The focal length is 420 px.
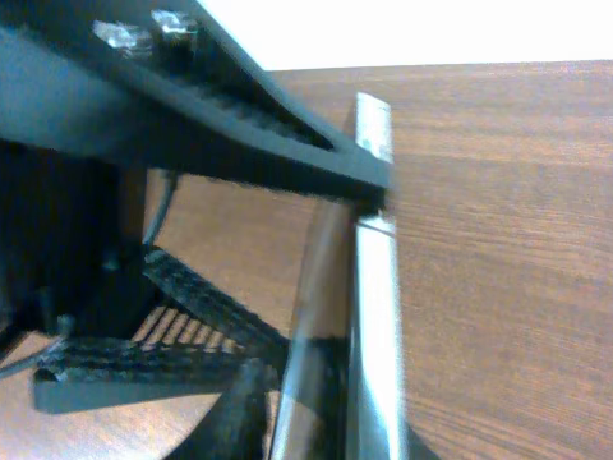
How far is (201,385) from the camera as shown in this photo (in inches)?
4.97

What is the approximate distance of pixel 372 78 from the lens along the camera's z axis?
0.539m

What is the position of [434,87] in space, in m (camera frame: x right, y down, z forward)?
(0.152, -0.169, 0.488)

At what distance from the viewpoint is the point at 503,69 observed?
463 millimetres

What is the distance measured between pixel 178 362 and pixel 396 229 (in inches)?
12.01

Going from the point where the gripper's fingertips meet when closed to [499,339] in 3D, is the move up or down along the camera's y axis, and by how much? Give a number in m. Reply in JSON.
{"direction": "down", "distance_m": 0.048}

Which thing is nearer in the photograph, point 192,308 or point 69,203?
point 69,203

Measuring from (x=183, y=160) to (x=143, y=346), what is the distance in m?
0.076

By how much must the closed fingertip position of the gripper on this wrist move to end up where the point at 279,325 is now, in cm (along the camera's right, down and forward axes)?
(-2.6, 5.5, 29.5)

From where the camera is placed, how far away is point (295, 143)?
86 mm

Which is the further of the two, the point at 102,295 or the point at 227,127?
the point at 102,295

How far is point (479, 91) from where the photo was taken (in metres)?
0.459

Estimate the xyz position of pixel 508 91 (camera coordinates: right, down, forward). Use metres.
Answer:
(0.219, -0.150, 0.443)

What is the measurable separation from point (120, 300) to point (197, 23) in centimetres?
9.2

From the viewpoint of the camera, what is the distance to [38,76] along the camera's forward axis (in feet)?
0.217

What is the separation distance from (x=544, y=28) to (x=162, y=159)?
478 mm

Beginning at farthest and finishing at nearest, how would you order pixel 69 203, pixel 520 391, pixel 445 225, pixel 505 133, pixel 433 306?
pixel 505 133 > pixel 445 225 > pixel 433 306 > pixel 520 391 > pixel 69 203

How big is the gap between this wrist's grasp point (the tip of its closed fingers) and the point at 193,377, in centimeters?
4.7

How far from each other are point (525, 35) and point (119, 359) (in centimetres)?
48.9

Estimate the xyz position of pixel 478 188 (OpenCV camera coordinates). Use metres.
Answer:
(0.163, -0.040, 0.393)

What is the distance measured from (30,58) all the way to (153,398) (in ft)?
0.320

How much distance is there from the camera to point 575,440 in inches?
10.35

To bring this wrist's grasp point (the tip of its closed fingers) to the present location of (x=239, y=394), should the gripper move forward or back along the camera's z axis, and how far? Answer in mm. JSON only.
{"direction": "back", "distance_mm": 20}

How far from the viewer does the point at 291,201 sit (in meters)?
0.473

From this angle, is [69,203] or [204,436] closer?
[204,436]

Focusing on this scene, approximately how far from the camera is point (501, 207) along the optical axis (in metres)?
0.373

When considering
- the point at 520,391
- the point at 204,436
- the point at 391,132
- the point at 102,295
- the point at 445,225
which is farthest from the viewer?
the point at 391,132
